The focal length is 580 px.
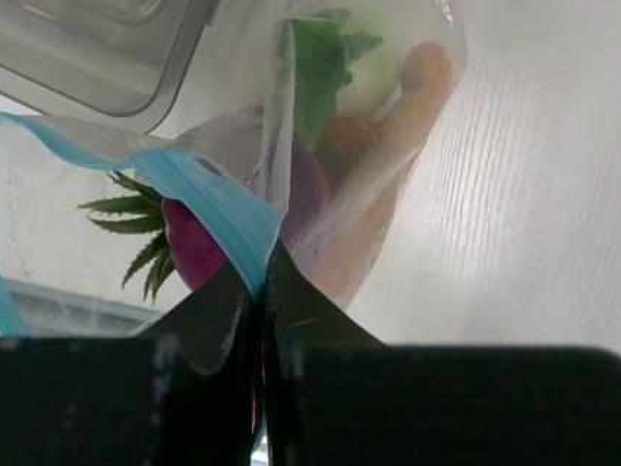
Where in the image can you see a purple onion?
(195, 243)

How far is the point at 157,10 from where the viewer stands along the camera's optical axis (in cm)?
40.7

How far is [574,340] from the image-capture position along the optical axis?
1.493 feet

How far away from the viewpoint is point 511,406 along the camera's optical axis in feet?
0.114

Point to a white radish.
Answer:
[371, 78]

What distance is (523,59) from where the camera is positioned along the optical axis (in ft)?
1.308

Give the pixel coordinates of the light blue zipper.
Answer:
[210,195]

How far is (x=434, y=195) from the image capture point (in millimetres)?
432

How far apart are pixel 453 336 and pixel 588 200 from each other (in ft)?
0.458

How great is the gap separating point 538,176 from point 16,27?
40.9 centimetres

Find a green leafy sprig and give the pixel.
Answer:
(129, 217)

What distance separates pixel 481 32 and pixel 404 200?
5.02 inches

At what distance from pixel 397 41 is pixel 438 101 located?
51 millimetres

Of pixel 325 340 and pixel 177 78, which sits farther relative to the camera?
pixel 177 78

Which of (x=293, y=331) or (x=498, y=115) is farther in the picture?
(x=498, y=115)

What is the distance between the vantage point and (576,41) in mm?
393

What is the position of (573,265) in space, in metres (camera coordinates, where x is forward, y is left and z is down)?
(0.439, -0.189, 0.022)

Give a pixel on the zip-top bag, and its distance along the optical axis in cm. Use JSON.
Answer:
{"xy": [407, 12], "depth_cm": 39.3}

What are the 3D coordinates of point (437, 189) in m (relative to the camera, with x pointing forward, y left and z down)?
(0.430, -0.090, -0.034)

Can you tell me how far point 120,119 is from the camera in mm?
353

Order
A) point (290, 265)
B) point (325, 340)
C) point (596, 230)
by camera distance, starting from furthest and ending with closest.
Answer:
point (596, 230) > point (290, 265) > point (325, 340)

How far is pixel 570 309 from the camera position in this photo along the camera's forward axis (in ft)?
1.473
